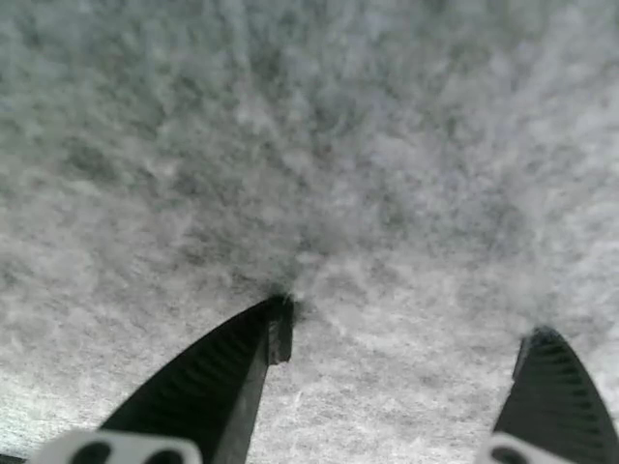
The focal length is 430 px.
Query: For this photo, is pixel 397,402 or pixel 333,335 closer to the camera?
Result: Pixel 333,335
Query: In this picture, how far from the camera is pixel 456,249? Answer in mm. Roughly is fine. Write numbers in words.
Result: Eighty-seven millimetres
Query: Please tell me whether pixel 419,159 or pixel 389,404 is farther from the camera.
Result: Pixel 389,404
